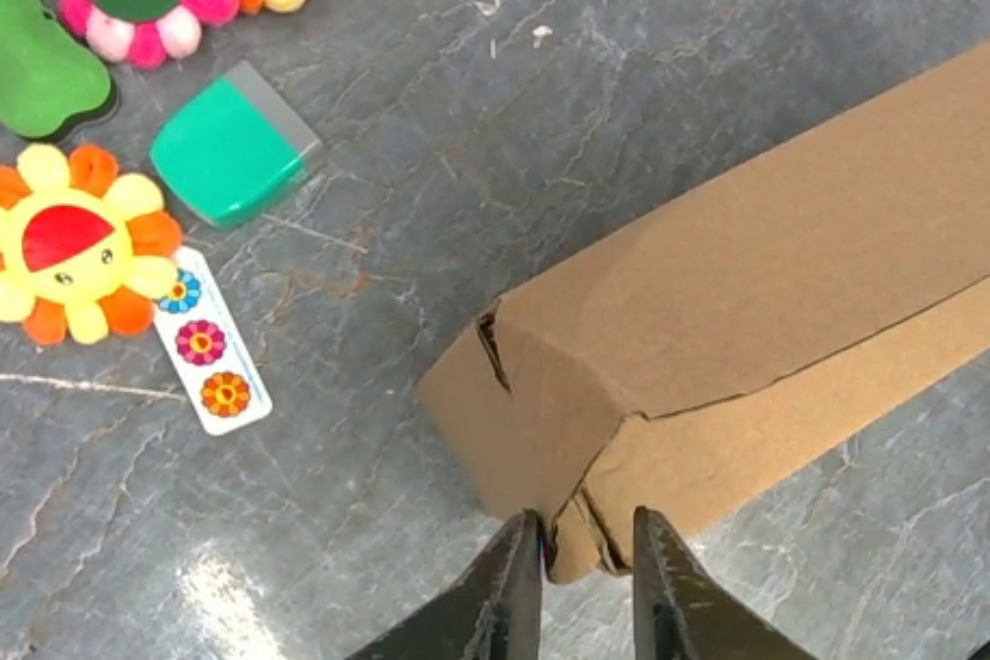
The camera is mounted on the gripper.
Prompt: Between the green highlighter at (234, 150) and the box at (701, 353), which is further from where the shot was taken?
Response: the green highlighter

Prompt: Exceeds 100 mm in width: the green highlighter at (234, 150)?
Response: nope

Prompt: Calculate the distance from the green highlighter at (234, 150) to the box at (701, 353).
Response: 23.9 cm

